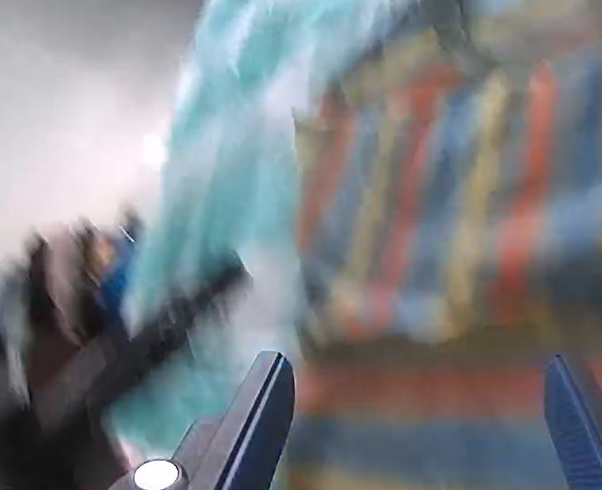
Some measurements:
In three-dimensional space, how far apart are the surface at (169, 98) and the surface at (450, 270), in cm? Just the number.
209.7

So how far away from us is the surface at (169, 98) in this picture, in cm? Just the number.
216.9

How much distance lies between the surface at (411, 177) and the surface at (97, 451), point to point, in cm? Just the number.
20.1

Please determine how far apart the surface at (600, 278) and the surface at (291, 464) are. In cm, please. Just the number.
19.9

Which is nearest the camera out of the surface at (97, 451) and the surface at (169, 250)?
surface at (97, 451)

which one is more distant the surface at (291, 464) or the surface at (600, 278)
surface at (291, 464)

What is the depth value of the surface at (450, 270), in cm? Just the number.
24.7

